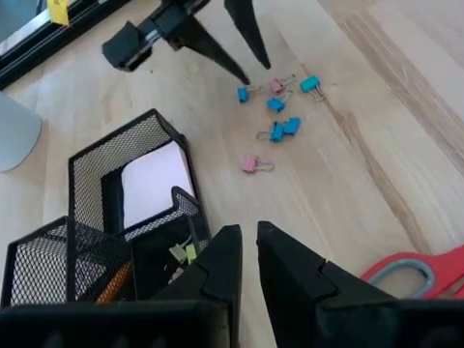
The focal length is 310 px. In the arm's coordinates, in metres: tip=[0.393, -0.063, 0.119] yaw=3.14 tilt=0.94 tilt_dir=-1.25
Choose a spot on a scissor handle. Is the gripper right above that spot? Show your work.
Scissor handle: pixel (445, 267)
Going straight down, the gripper lands at: (308, 292)
Gap right in the image: about 0.080 m
Gap up in the image: about 0.005 m
Image right, in the arm's axes = (cos(yaw), sin(yaw)) = (cos(3.14), sin(3.14)) = (-1.000, 0.002)
Image up, in the arm's axes = (-sin(yaw), cos(yaw)) = (-0.002, -1.000)
Move = gap right * image right + gap up * image up = 0.080 * (-1.000, 0.002) + 0.005 * (-0.002, -1.000) = (-0.080, -0.005) m
New position = tip + move = (0.393, -0.063) + (-0.080, -0.005) = (0.313, -0.068) m
Length of the move = sqrt((-0.080)^2 + (-0.005)^2) = 0.080 m
Lined up (within 0.02 m)? 0.080 >= 0.02, so no
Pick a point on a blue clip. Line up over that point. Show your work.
Blue clip: pixel (293, 125)
Going straight down, the gripper lands at: (308, 292)
Gap right in the image: about 0.009 m (measured parallel to the ground, though from here the point appears left of the landing spot)
Gap up in the image: about 0.133 m
Image right, in the arm's axes = (cos(yaw), sin(yaw)) = (cos(3.14), sin(3.14)) = (-1.000, 0.002)
Image up, in the arm's axes = (-sin(yaw), cos(yaw)) = (-0.002, -1.000)
Move = gap right * image right + gap up * image up = 0.009 * (-1.000, 0.002) + 0.133 * (-0.002, -1.000) = (-0.009, -0.133) m
New position = tip + move = (0.393, -0.063) + (-0.009, -0.133) = (0.384, -0.196) m
Length of the move = sqrt((-0.009)^2 + (-0.133)^2) = 0.133 m
Lined up already (within 0.02 m)? 0.133 >= 0.02, so no
